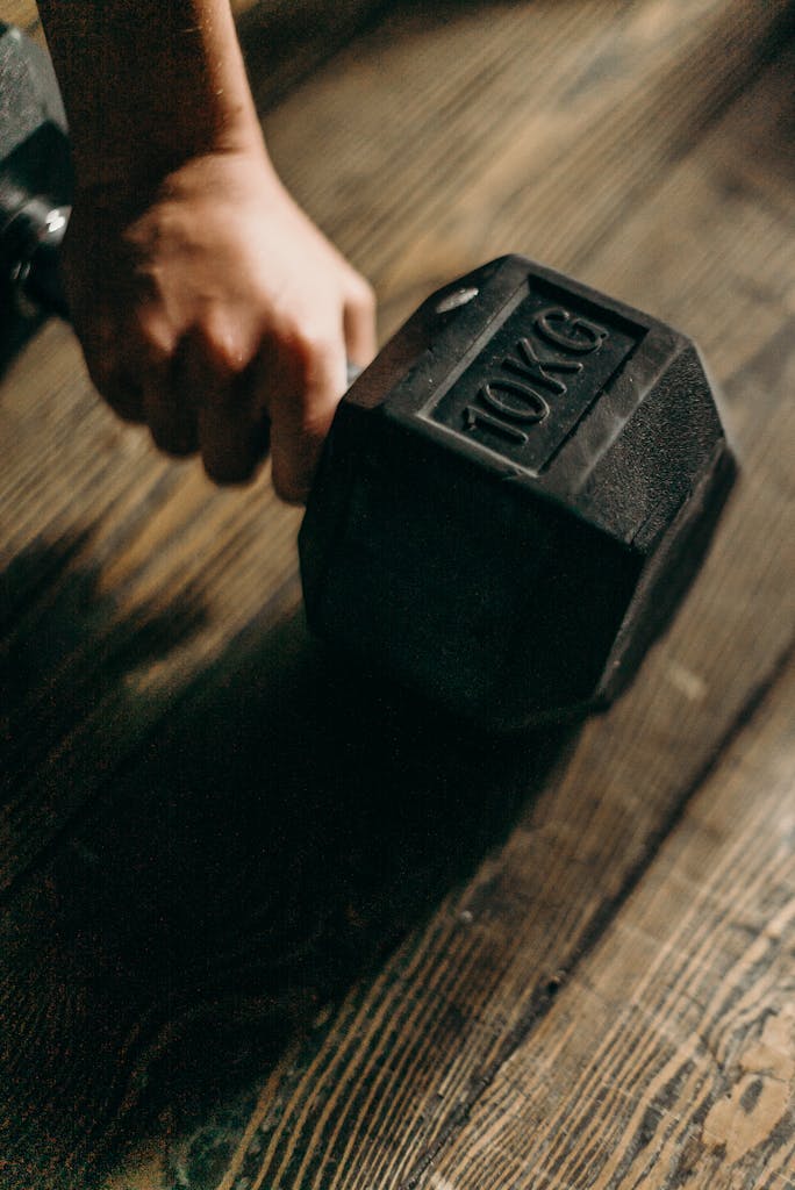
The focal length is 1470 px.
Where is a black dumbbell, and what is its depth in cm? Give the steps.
Pixel: (514, 495)
Endpoints: (414, 688), (617, 302)
Size in pixels = √((617 - 414)² + (688 - 302)²) = 436 px
True size ≈ 11.6 cm
Distance from the camera = focal length · true size / size in pixels = 1470 · 11.6 / 436 = 39.1 cm
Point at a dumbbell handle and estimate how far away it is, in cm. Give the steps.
Pixel: (43, 259)
Endpoints: (4, 235), (350, 385)
Size in pixels = √((350 - 4)² + (385 - 235)²) = 377 px
True size ≈ 11.9 cm
Distance from the camera = focal length · true size / size in pixels = 1470 · 11.9 / 377 = 46.4 cm
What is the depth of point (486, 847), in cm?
44.6
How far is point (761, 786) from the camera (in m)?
0.453
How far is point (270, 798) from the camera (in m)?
0.447
